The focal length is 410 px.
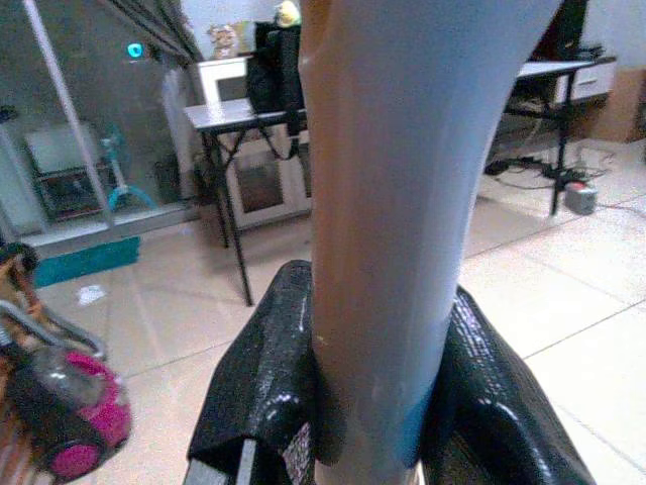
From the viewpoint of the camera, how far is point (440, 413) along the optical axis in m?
0.06

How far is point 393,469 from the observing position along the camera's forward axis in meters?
0.07

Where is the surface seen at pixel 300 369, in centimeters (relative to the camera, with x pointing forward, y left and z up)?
(5.7, 0.4, -1.7)

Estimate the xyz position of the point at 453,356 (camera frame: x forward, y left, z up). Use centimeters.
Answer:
(6.3, -1.9, -1.7)

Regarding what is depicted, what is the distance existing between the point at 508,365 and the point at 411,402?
15 mm

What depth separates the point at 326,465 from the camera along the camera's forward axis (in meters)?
0.07

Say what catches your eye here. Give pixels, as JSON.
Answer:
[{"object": "handle", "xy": [383, 202]}]

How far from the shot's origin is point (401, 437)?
0.216 feet

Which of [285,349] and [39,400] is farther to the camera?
[39,400]

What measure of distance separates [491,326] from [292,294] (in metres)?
0.03

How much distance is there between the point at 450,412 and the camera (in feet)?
0.20

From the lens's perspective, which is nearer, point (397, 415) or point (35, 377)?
point (397, 415)

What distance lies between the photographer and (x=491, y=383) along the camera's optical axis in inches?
2.29

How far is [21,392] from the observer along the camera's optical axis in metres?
0.87

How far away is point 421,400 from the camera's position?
0.06 meters

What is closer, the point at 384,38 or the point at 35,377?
the point at 384,38

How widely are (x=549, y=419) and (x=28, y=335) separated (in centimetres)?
129.5
